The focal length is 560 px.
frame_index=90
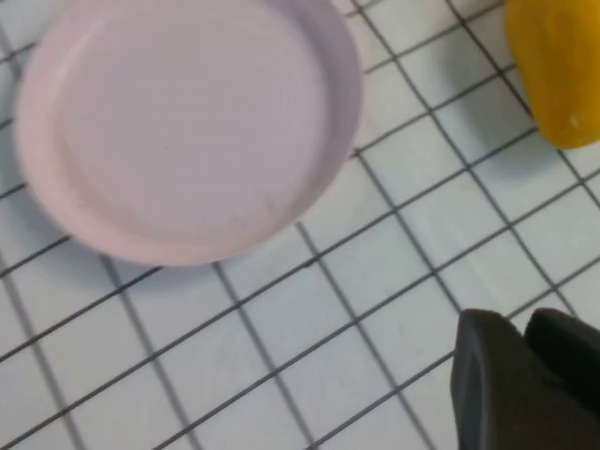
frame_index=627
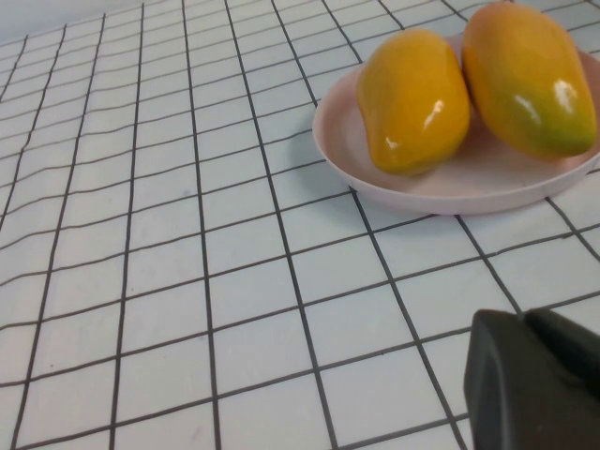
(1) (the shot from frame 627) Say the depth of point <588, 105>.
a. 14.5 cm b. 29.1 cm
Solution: b
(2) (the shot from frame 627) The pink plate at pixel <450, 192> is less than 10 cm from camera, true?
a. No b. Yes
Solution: a
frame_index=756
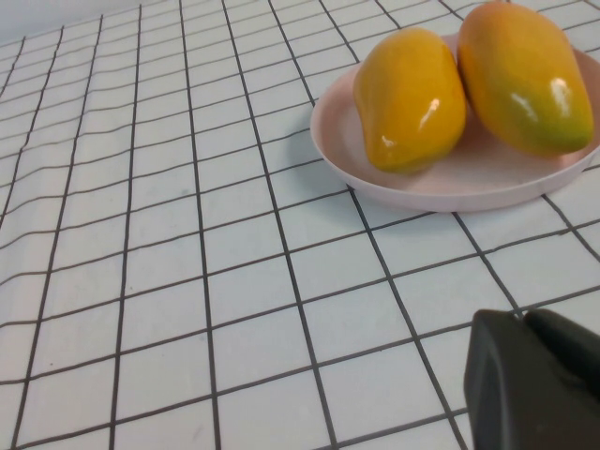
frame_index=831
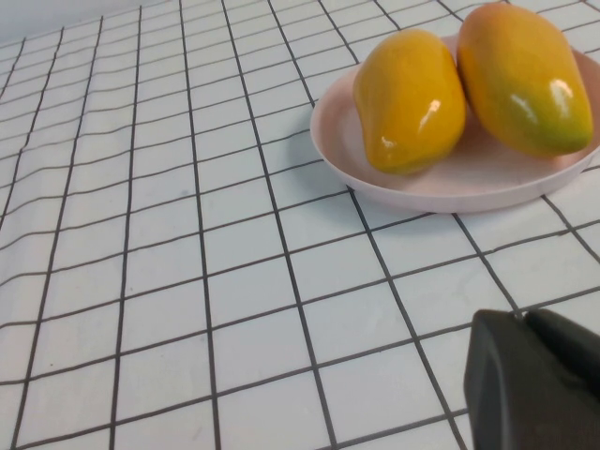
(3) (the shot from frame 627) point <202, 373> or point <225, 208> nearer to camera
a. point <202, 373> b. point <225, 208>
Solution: a
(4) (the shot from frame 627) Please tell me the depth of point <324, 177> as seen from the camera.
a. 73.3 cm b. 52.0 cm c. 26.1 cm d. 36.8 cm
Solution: d
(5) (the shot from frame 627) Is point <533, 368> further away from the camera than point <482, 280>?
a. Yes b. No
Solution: b
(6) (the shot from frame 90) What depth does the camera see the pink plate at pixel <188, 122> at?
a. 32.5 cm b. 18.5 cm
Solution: a
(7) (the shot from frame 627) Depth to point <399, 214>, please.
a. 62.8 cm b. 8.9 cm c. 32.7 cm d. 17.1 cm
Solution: c
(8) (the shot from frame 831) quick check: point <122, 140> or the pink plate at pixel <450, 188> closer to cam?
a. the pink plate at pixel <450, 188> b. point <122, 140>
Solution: a
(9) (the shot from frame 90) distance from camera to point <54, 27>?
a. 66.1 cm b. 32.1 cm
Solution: b
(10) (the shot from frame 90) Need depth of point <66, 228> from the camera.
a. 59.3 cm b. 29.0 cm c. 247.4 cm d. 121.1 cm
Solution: b
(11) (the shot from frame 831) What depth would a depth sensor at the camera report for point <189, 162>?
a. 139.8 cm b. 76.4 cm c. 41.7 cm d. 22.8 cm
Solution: c
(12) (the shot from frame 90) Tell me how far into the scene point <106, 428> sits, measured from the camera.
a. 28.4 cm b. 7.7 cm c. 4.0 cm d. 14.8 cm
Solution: a
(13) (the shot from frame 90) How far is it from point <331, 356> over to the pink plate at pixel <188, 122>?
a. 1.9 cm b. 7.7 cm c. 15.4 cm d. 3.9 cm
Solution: c
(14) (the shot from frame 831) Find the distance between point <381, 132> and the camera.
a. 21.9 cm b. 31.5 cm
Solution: b
